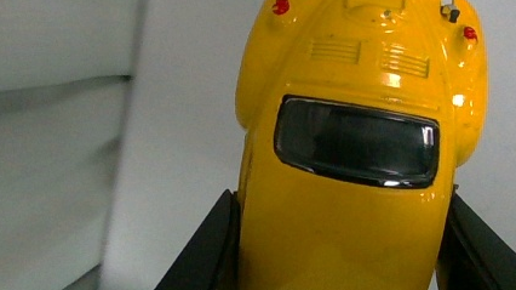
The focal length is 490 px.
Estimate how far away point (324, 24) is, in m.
0.08
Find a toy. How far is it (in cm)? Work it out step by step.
Position in the image: (362, 94)
Endpoints: (241, 168), (454, 168)
Size in the image = 454 - 241 = 213 px
True size ≈ 3.6 cm
Distance = focal length · true size / size in the image = 490 · 3.6 / 213 = 8.3 cm
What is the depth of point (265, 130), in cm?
8.0
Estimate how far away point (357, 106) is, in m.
0.08
